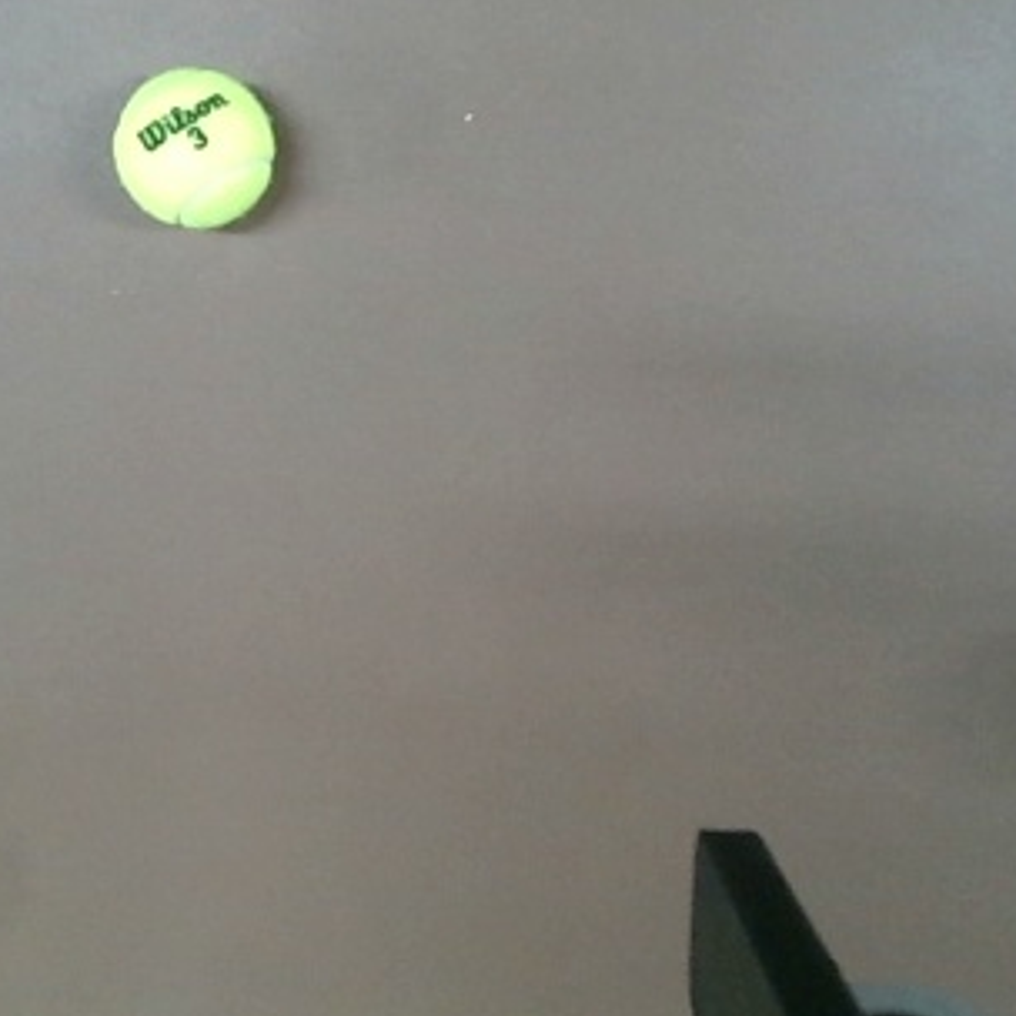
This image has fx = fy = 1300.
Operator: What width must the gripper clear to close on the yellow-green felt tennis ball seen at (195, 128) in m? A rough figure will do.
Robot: About 0.07 metres across.
